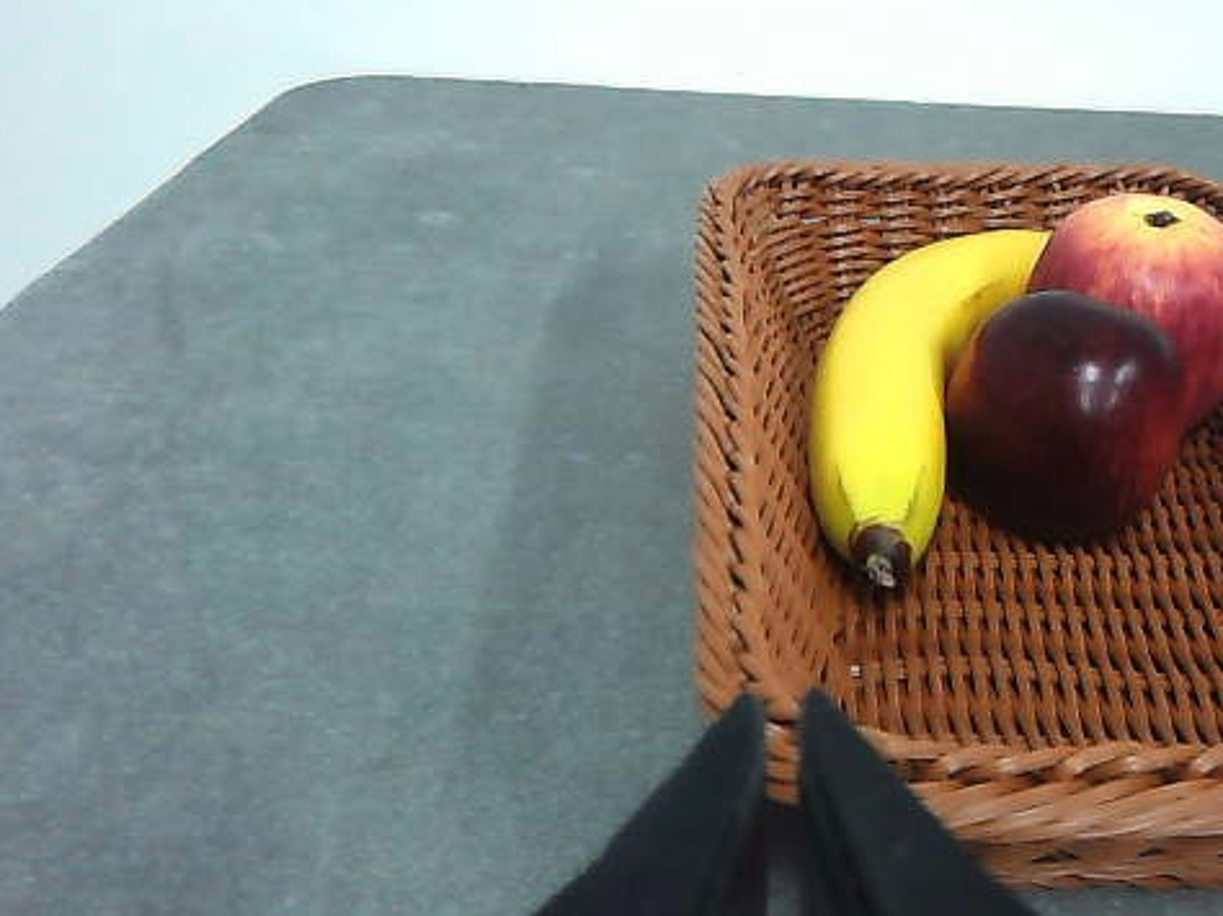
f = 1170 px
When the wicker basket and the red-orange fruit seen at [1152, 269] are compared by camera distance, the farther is the red-orange fruit.
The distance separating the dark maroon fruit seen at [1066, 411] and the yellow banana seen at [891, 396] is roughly 4.6 cm.
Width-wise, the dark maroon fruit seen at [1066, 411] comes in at 6.3 cm.
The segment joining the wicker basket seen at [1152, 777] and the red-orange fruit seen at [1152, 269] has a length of 18.4 cm.
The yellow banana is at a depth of 31.4 cm.
